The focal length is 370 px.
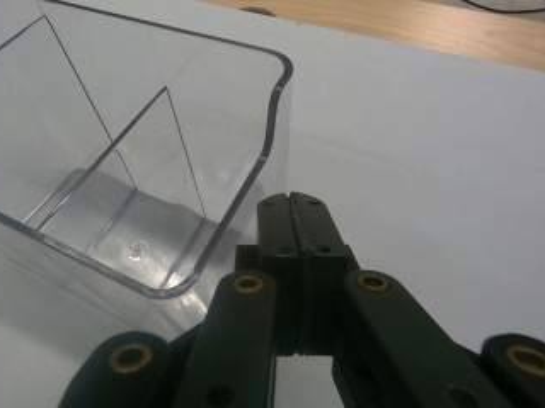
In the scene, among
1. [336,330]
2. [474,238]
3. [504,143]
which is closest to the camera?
[336,330]

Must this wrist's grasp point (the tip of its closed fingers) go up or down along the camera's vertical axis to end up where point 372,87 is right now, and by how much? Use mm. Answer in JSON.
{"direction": "up", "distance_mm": 80}

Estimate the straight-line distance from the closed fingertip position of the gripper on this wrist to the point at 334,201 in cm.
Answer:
8.3

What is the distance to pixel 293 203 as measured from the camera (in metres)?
0.110

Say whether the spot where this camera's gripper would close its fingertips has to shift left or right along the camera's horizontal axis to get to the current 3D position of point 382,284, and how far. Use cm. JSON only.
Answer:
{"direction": "right", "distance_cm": 1.8}

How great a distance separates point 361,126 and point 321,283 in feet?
0.521

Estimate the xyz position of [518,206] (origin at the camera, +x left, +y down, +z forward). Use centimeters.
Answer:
(-12.2, 0.1, 19.0)

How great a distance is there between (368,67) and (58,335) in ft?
0.766

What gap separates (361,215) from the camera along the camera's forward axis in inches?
7.35

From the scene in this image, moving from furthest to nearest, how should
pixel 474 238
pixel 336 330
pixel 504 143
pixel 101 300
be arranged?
pixel 504 143 > pixel 474 238 > pixel 101 300 > pixel 336 330

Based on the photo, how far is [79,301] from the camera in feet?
0.531

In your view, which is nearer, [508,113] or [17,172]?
[17,172]

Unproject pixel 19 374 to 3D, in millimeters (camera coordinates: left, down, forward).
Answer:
(103, 70, 145)

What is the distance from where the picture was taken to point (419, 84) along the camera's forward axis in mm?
238

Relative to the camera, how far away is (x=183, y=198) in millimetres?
196

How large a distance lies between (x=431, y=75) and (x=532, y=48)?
0.374ft

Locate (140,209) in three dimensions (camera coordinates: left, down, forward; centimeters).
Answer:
(7.0, 0.3, 19.2)

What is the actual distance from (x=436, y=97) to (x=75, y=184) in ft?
0.719

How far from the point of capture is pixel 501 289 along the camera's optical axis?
166 mm

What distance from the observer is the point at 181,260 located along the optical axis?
6.99 inches

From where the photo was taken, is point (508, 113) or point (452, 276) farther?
point (508, 113)

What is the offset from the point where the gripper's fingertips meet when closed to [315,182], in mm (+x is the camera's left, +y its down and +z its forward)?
(-19, -18, 85)

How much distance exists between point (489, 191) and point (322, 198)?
86 mm

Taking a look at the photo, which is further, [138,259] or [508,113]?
[508,113]

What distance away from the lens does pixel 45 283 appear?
167mm

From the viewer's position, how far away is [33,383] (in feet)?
0.470

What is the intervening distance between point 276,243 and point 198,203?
0.389ft
